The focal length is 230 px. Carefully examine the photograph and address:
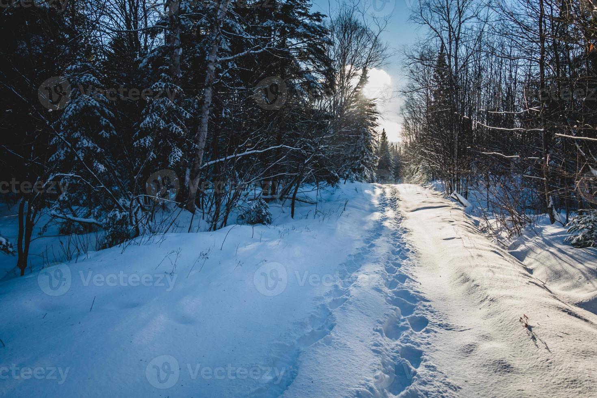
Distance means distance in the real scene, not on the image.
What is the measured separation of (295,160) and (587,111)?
7.82m

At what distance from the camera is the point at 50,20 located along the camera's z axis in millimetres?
4105

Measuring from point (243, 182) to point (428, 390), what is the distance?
525 centimetres

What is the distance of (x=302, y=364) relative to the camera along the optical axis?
2166 mm

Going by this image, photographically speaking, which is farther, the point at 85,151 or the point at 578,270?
the point at 85,151

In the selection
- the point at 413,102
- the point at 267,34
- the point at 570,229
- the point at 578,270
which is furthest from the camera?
the point at 413,102

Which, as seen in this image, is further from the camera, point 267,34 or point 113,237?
point 267,34

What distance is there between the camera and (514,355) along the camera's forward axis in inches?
81.7

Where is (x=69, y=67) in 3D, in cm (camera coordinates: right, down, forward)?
(-581, -333, 593)

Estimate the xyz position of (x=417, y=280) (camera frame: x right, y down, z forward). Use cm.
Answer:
(192, 132, 377)

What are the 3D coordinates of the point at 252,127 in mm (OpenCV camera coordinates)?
(-1525, -2393, 7805)

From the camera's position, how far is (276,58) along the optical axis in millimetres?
9641

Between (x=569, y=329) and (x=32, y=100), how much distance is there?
312 inches

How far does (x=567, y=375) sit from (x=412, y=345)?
1097mm

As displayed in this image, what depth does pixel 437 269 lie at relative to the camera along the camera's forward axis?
414 centimetres

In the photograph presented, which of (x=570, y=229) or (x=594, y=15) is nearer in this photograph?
(x=594, y=15)

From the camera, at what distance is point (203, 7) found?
7859 mm

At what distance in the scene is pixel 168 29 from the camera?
7.21 meters

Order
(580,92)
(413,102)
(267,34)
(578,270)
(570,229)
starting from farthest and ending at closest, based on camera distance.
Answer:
(413,102), (267,34), (580,92), (570,229), (578,270)

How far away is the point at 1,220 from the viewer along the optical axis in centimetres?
868

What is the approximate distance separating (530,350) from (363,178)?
75.5 ft

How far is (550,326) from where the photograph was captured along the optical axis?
7.60ft

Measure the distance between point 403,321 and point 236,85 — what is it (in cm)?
914
